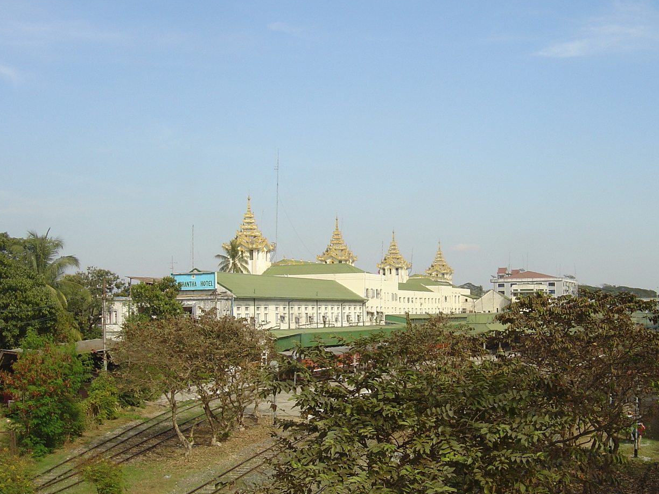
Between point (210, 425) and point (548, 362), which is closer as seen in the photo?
point (548, 362)

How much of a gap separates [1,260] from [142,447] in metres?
17.6

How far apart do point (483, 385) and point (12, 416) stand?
69.4 ft

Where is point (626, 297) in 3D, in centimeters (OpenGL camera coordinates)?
(525, -89, -1204)

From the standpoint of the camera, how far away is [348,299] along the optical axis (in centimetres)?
6936

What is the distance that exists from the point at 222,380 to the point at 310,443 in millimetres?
16337

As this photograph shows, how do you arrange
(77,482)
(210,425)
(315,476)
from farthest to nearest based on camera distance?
(210,425) → (77,482) → (315,476)

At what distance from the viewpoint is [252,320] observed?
26.4m

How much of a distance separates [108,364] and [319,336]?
29622 millimetres

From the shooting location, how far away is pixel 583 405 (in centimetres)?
1063

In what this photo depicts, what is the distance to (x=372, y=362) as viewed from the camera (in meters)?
8.38

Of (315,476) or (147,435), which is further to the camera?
(147,435)

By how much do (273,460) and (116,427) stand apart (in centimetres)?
1040

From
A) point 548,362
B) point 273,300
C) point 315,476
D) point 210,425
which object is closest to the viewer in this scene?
point 315,476

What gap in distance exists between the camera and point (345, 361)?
26.7 feet

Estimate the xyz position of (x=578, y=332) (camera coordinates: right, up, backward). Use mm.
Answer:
(4321, -1483, -11838)

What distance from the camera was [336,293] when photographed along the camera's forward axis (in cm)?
6843

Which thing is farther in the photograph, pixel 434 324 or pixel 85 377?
pixel 85 377

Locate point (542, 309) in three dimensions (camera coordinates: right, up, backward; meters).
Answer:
(3.73, -1.09, -11.95)

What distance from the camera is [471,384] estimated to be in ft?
25.8

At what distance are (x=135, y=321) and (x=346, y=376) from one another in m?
32.0

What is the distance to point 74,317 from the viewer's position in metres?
46.7

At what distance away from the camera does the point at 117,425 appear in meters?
28.2
